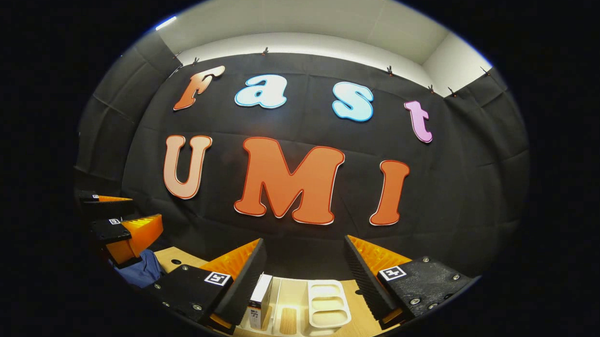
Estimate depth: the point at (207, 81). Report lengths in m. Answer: 0.589 meters
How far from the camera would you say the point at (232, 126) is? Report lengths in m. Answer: 0.553 meters
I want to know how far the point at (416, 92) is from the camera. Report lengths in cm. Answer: 67.7 centimeters
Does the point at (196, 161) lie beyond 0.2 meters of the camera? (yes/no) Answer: yes
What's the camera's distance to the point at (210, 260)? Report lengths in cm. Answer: 53.2 centimeters
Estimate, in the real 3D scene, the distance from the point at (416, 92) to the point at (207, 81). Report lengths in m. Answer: 1.244 meters
